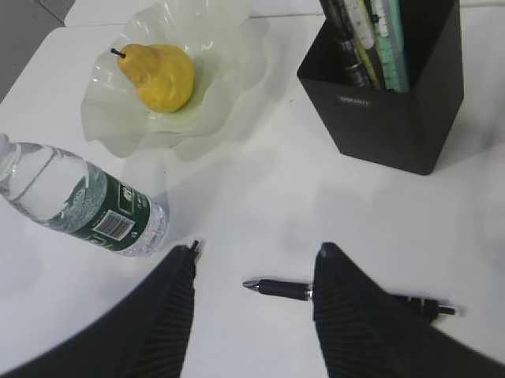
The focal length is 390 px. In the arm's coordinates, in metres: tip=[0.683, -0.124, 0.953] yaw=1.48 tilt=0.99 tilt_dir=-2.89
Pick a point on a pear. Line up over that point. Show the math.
Pear: at (161, 75)
Going straight down, the gripper lands at: (363, 318)
Offset right in the picture ≈ -0.165 m
Offset up in the picture ≈ 0.245 m
Picture right, in the arm's axes = (cos(yaw), sin(yaw)) = (cos(1.48), sin(1.48)) = (0.091, 0.996)
Picture up, in the arm's axes = (-sin(yaw), cos(yaw)) = (-0.996, 0.091)
Move = offset right × picture right + offset up × picture up = -0.165 × (0.091, 0.996) + 0.245 × (-0.996, 0.091) = (-0.259, -0.142) m
New position = tip + move = (0.683, -0.124) + (-0.259, -0.142) = (0.424, -0.266) m
Distance to move = √((-0.259)² + (-0.142)²) = 0.295 m
Lined up before the move (within 0.02 m)? 0.295 ≥ 0.02, so no
